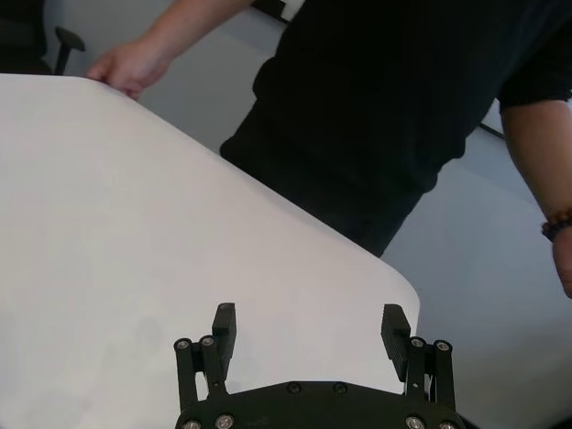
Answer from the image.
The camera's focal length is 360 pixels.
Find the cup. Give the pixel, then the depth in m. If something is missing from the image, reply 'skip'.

skip

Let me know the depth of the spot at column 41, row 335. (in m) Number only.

0.22

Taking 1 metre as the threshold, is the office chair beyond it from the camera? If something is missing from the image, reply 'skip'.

yes

